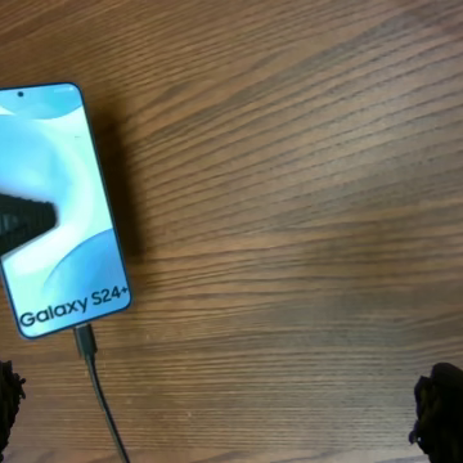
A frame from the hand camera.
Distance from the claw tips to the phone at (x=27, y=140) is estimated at twenty-two centimetres.
